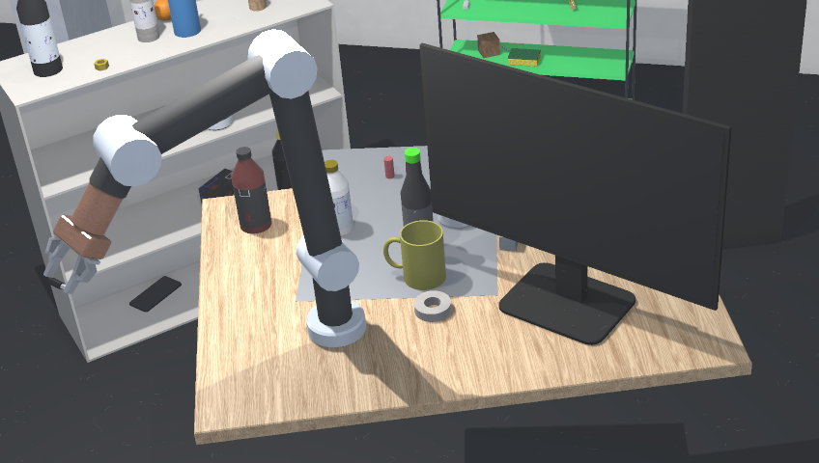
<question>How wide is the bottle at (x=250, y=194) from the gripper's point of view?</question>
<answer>0.07 m</answer>
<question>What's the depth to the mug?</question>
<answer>2.58 m</answer>
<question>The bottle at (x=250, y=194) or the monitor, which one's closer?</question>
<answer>The monitor</answer>
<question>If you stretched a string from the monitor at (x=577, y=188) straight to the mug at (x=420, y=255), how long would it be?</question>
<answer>0.36 m</answer>
